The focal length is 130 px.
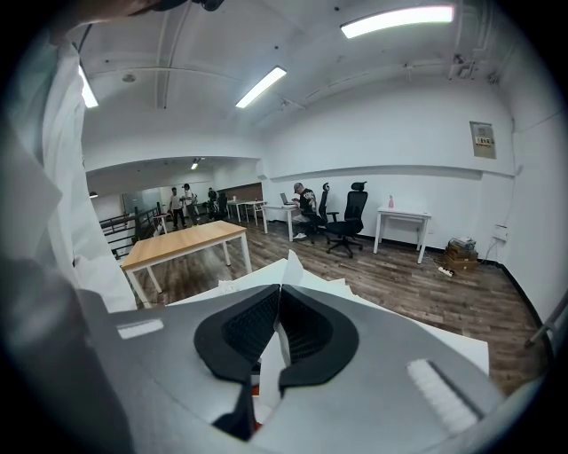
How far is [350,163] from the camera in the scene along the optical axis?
2023mm

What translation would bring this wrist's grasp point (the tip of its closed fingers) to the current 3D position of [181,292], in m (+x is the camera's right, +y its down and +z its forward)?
(-1.224, 0.793, 1.143)

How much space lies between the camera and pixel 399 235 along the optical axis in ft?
5.807

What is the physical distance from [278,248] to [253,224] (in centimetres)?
178.4

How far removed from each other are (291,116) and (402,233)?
10.439ft

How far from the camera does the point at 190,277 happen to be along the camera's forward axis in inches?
60.86

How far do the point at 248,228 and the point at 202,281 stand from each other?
218.1 centimetres

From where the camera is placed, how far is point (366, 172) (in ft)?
6.339

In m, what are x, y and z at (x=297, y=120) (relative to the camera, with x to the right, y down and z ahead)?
(0.290, -2.177, 2.432)

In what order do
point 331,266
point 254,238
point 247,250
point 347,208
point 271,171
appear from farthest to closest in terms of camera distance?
point 271,171
point 254,238
point 347,208
point 331,266
point 247,250

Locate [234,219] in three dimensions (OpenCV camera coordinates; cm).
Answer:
(-172.3, -8.0, 446.5)

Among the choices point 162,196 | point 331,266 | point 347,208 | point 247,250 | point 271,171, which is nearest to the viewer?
point 247,250

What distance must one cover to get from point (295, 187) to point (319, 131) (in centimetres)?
121.1

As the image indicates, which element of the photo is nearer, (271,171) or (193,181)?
(271,171)

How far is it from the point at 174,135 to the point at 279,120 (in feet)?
7.758

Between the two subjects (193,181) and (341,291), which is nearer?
(341,291)

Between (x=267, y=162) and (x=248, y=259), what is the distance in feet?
9.855

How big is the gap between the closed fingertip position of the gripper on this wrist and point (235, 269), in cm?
184.1

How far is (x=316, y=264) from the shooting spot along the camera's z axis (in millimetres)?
1719

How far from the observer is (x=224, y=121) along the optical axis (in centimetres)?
249.4

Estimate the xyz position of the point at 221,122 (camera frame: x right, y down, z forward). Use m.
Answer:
(-1.437, -2.271, 2.465)

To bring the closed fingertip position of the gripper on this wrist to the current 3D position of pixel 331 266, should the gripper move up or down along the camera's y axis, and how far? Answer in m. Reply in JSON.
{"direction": "down", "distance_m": 0.534}

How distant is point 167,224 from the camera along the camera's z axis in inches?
155.94

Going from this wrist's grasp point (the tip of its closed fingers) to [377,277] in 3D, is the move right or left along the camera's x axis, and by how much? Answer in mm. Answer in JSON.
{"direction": "right", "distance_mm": 1082}

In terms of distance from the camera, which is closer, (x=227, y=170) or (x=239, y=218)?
(x=239, y=218)

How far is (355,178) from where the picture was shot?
82.60 inches

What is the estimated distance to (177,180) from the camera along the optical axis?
4.519 m
